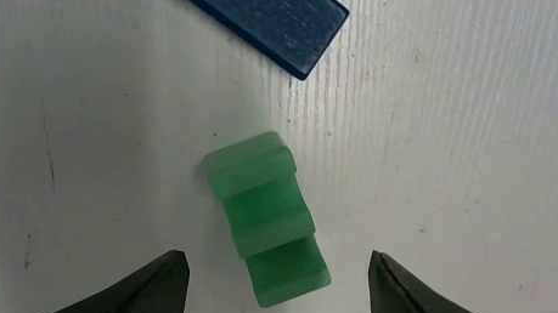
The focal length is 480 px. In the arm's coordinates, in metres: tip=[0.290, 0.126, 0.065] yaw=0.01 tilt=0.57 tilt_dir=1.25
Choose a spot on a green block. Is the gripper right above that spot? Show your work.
Green block: at (252, 174)
Going straight down, the gripper lands at: (264, 230)
Error right in the image ~ -0.004 m
Error up in the image ~ 0.021 m
Image right, in the arm's axes = (cos(yaw), sin(yaw)) = (cos(0.01), sin(0.01)) = (1.000, 0.010)
Image up, in the arm's axes = (-sin(yaw), cos(yaw)) = (-0.010, 1.000)
Move = error right * image right + error up * image up = -0.004 * (1.000, 0.010) + 0.021 * (-0.010, 1.000) = (-0.004, 0.021) m
Target = tip + move = (0.290, 0.126) + (-0.004, 0.021) = (0.286, 0.147) m
Length of the move = sqrt((-0.004)**2 + 0.021**2) = 0.021 m
Lined up (within 0.02 m)? 0.021 >= 0.02, so no
